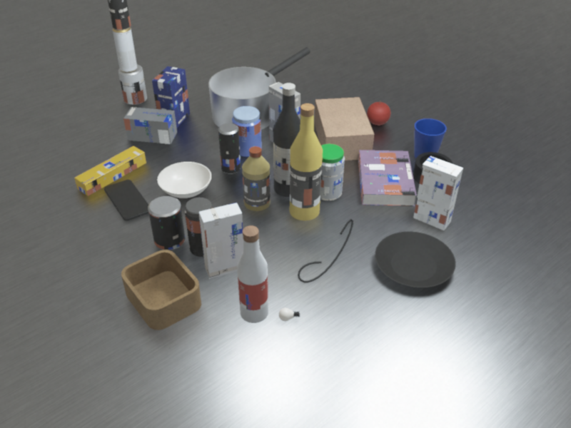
Checking: how far is the bottle at pixel <253, 279> from the bulb at pixel <287, 314>? [feet]
0.4
Roughly how far is the spot at pixel <450, 202> from the spot at pixel <223, 105> in the actual scene? [feet]
2.4
What's the range from the camera to the bulb at pixel <287, 314>? [feet]
4.2
Tell me: the bottle at pixel <253, 279> or the spot at pixel <450, 202>, which is nearer the camera?
bottle at pixel <253, 279>
Where along the depth axis is the spot at pixel <424, 219>, counting from the camera? [feet]
5.0
Give the depth of the spot at pixel <365, 290> relative to the camera. [feet]
4.5
From where the camera stands, is the spot at pixel <141, 294> or the spot at pixel <223, 105> closer?
spot at pixel <141, 294>
Is the spot at pixel <401, 233> less than 10ft away from where the picture was taken? Return a boolean.
true
